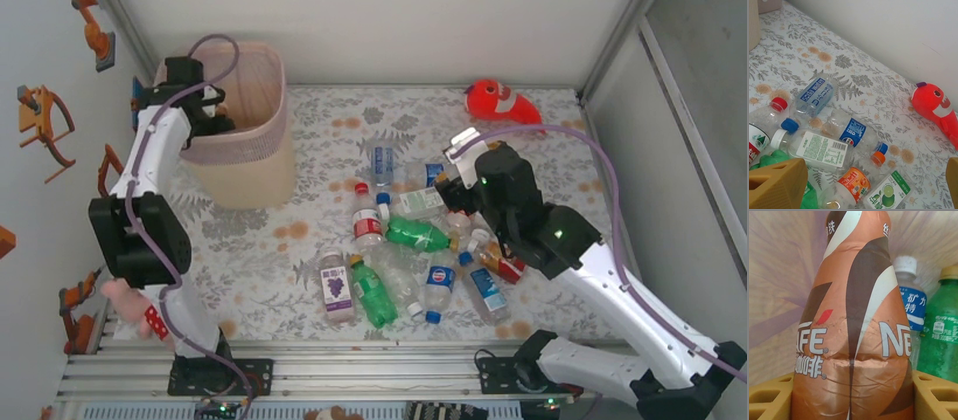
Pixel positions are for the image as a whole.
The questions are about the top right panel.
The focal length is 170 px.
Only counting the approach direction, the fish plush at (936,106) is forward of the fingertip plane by 365mm.
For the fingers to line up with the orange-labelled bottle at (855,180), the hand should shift 38mm left.
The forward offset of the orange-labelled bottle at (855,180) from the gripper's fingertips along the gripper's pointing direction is 157mm.
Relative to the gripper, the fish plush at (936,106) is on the right.
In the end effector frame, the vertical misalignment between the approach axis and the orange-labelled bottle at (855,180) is 200mm down.
